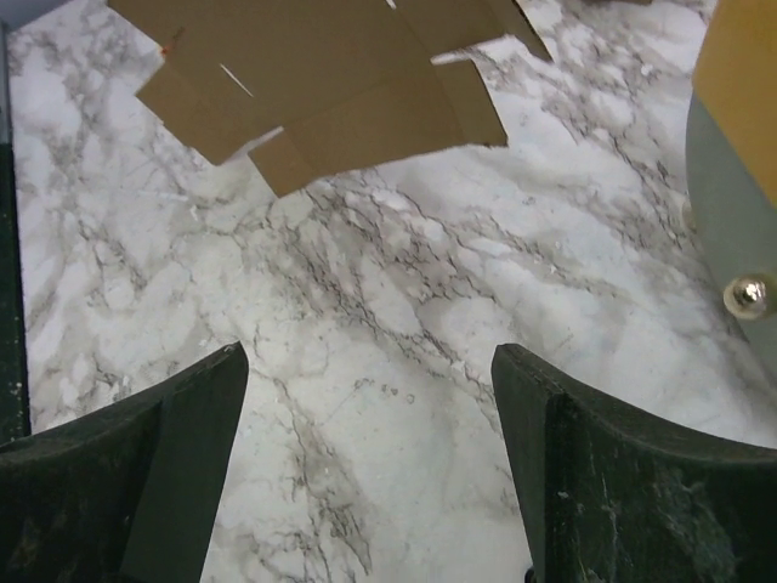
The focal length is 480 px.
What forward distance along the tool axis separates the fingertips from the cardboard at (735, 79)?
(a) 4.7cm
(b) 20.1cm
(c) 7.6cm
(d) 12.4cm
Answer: (d) 12.4cm
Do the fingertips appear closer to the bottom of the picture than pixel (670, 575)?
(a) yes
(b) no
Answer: (b) no
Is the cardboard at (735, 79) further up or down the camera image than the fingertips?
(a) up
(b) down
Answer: (a) up
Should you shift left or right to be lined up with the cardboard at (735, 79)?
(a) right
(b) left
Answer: (a) right
